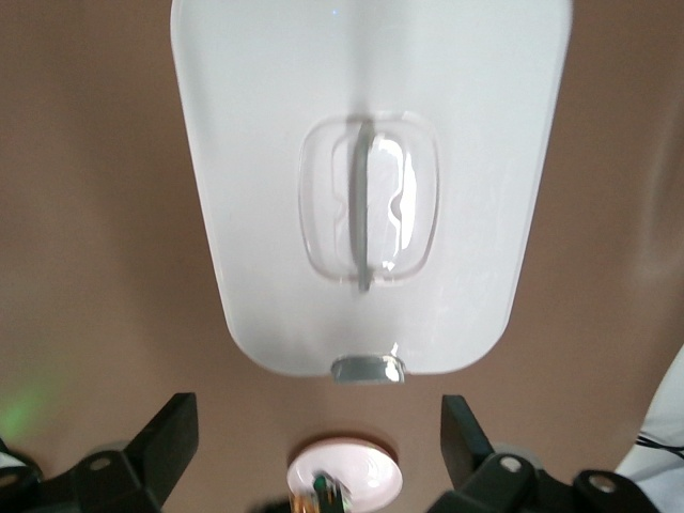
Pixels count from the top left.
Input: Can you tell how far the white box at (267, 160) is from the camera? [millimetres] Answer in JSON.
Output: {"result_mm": 278}
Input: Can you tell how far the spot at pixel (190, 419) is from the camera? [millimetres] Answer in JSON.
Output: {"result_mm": 146}
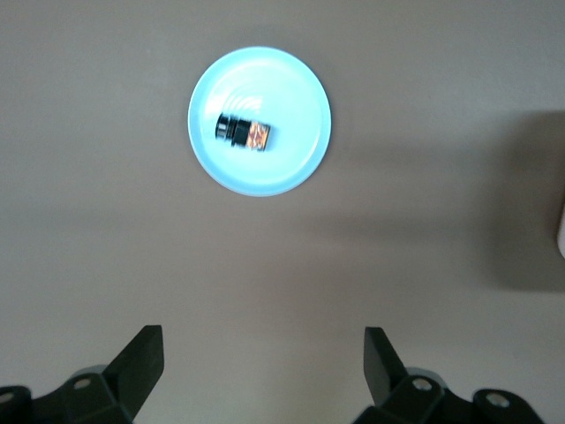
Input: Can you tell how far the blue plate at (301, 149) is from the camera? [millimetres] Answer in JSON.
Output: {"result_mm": 455}
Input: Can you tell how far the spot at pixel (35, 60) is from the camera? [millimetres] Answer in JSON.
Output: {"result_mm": 445}
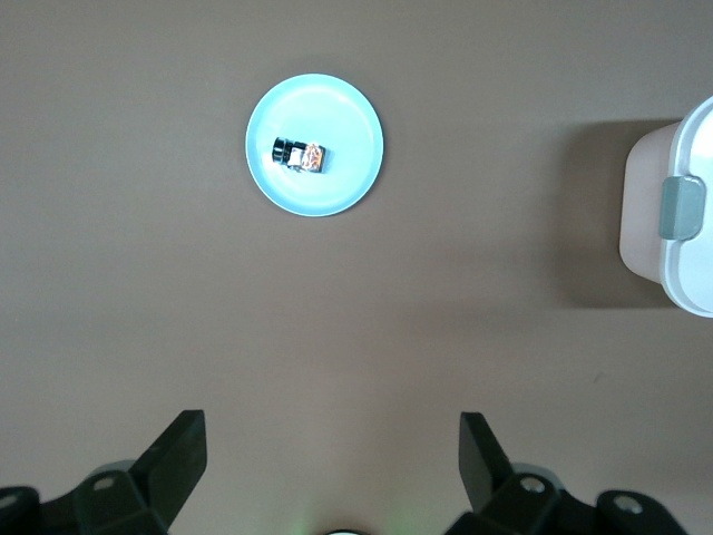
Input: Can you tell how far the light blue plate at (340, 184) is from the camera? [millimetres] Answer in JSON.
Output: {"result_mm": 594}
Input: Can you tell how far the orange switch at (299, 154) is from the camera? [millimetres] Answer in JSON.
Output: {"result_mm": 570}
